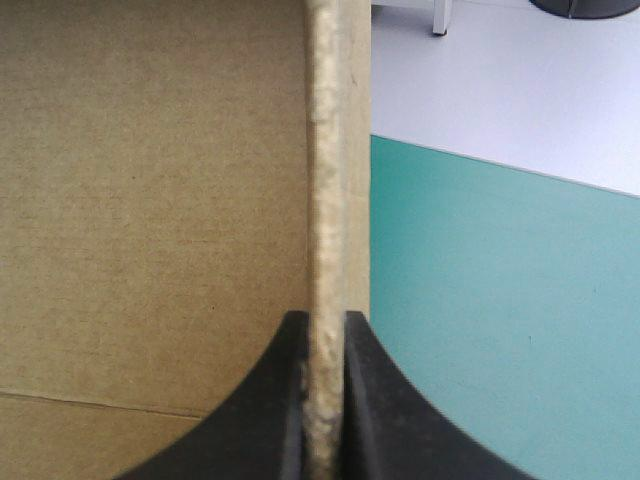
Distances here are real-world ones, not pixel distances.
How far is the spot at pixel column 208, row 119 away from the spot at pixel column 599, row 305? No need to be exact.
46 cm
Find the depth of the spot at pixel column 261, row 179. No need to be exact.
17 cm
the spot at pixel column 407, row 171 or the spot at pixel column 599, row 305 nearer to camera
The spot at pixel column 599, row 305
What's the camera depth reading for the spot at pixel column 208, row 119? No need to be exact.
17 cm
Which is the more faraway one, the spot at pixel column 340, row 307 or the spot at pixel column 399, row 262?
The spot at pixel column 399, row 262
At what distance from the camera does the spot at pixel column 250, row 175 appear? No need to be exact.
17 cm
